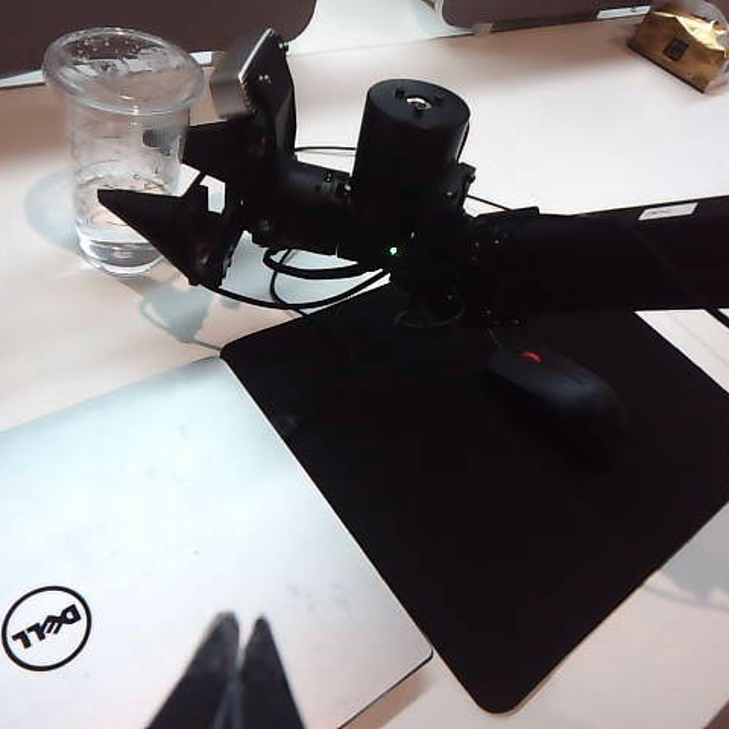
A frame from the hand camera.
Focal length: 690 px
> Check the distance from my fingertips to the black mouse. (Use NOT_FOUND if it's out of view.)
17.3 inches
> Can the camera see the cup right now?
Yes
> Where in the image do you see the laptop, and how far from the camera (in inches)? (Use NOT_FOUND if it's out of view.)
(40, 561), 13.9 inches
